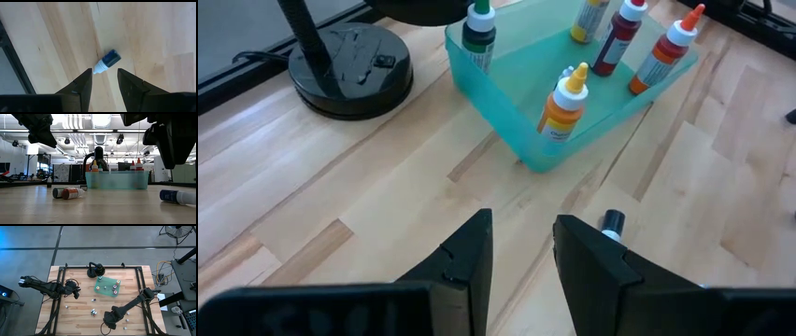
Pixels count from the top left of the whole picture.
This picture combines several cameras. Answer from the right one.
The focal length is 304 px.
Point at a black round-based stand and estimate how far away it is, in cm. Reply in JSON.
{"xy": [347, 65], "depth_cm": 32.1}
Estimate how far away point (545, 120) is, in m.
0.281
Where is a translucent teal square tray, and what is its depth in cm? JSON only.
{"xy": [507, 102], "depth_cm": 28.7}
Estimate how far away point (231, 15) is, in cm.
36.5
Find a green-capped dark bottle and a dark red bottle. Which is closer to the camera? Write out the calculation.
Green-capped dark bottle: pixel (477, 30), depth: about 29.6 cm
Dark red bottle: pixel (620, 37), depth: about 36.0 cm
Depths: 29.6 < 36.0
Closer: green-capped dark bottle
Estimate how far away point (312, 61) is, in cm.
31.5
